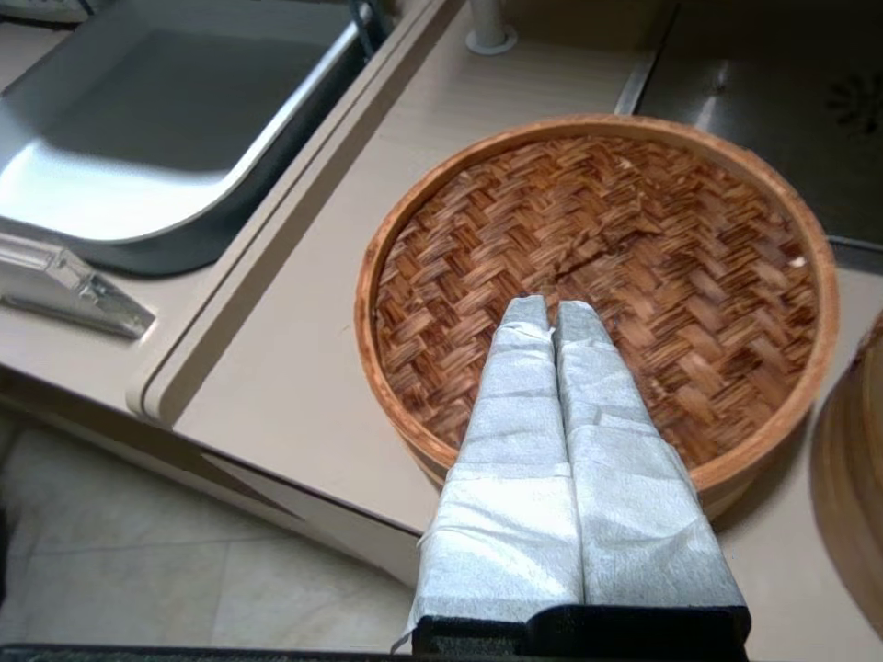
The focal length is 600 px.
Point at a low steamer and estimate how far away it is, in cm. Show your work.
Position in the image: (689, 239)
Edge pixels: (357, 277), (836, 340)
Apparent size = sqrt((836 - 357)^2 + (340 - 277)^2) = 483 px
Actual size ≈ 26.8 cm
Distance = focal length * actual size / apparent size = 600 * 26.8 / 483 = 33.3 cm
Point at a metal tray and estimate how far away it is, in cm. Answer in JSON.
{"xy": [137, 138], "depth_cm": 65.5}
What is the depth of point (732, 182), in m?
0.377
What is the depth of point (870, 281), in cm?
42.8
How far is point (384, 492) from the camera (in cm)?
40.5
